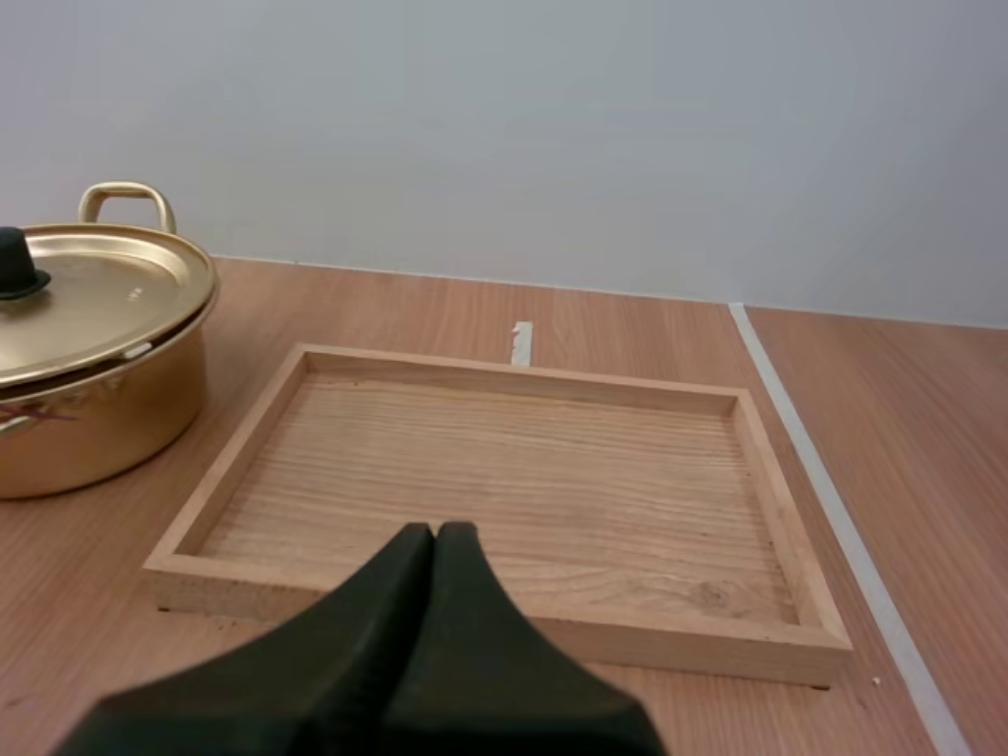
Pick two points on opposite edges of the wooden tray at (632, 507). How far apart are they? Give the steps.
Real size ≈ 25.9 cm
Edge pixels: (205, 477), (808, 540)
Size in the image = √((808 - 205)² + (540 - 477)²) = 606 px
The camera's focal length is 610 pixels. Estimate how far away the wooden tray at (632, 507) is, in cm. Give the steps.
Depth = focal length · real size / size in the image = 610 · 25.9 / 606 = 26.1 cm
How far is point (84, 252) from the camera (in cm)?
33.3
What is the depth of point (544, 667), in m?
0.064
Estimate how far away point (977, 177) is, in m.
0.412
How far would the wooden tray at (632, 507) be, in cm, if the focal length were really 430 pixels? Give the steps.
Depth = focal length · real size / size in the image = 430 · 25.9 / 606 = 18.4 cm
